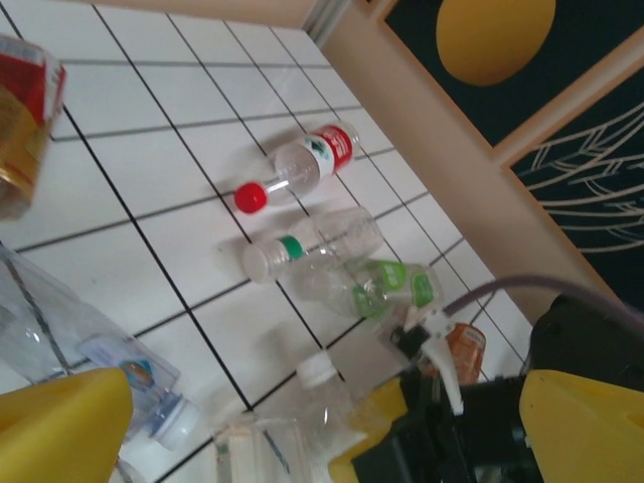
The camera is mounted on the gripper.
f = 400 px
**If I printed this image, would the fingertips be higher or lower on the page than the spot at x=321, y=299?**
lower

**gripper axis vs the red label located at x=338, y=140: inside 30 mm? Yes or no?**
no

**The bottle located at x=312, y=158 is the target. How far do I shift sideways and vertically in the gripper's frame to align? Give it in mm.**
13 left; 45 down

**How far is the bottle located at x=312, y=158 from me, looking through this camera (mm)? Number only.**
462

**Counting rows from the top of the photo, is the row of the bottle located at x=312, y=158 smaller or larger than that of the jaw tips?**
smaller

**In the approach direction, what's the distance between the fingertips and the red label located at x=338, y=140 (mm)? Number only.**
445

